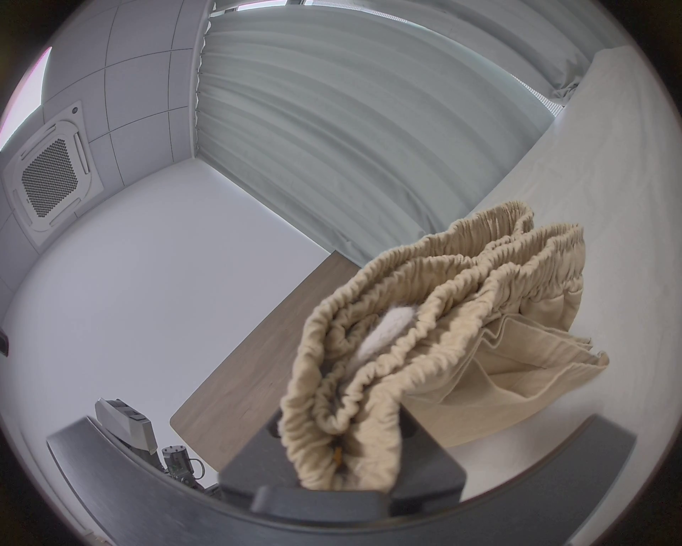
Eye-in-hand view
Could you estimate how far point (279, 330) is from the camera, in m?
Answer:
0.961 meters or so.
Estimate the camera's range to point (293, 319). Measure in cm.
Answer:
I'd say 102.3 centimeters.
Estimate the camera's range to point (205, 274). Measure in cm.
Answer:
Its depth is about 101.1 centimeters.
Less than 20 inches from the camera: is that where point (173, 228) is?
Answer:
no
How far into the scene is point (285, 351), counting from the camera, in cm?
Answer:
Close to 90.5 centimeters.
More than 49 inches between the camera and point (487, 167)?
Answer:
no
